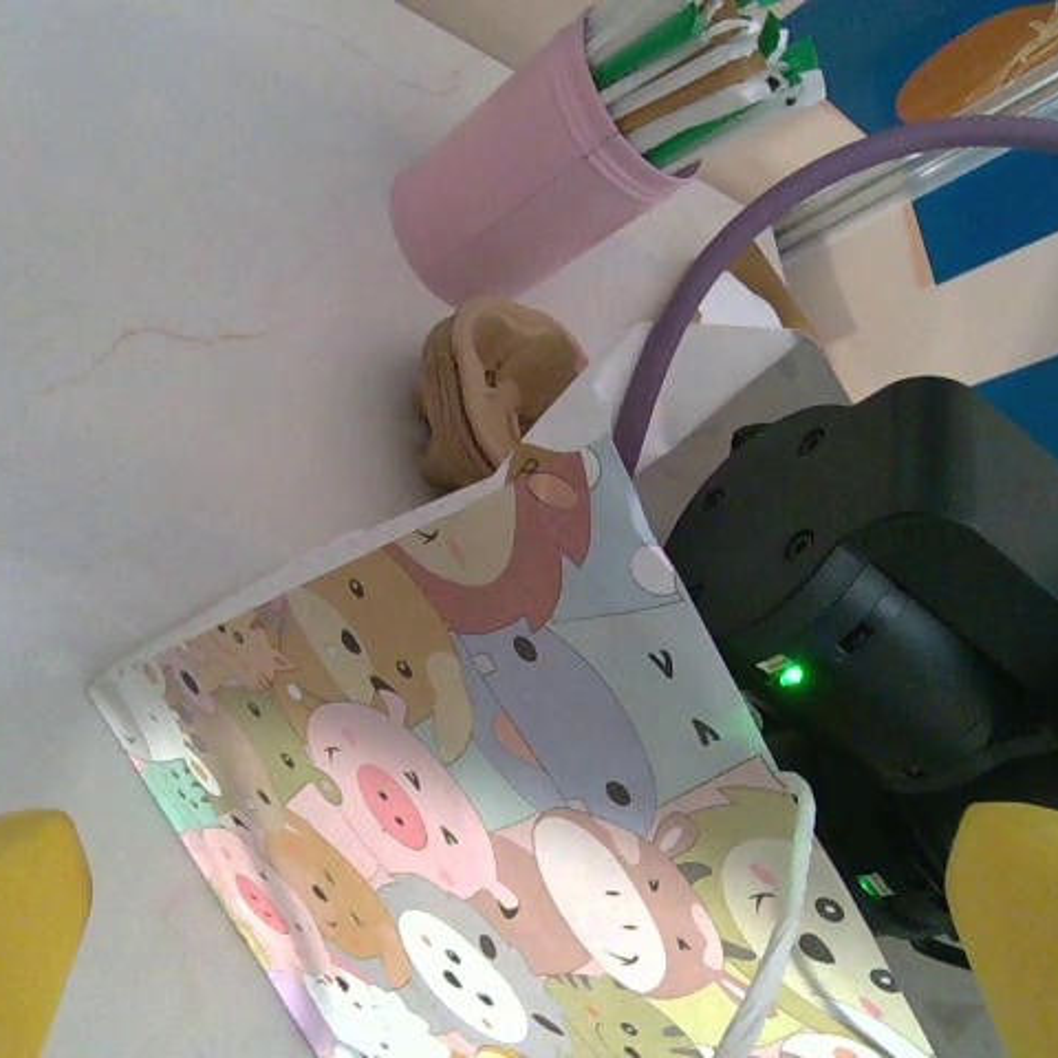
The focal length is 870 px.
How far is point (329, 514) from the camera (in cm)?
43.1
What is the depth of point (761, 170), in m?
0.86
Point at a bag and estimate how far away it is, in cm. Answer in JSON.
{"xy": [459, 761], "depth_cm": 20.4}
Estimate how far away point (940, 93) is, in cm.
78.5
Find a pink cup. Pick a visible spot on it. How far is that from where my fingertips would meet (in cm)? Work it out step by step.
Where the fingertips would meet: pixel (516, 850), depth ≈ 9.4 cm
Pink cup: pixel (536, 177), depth ≈ 45.4 cm
Forward = object depth − fingertip depth = 45.4 − 9.4 = 36.0 cm
Right of the fingertips ≈ 1.7 cm
Down from the fingertips ≈ -21.9 cm
Total distance = √(forward² + right² + down²) = √(36.0² + 1.7² + (-21.9)²) = 42.2 cm
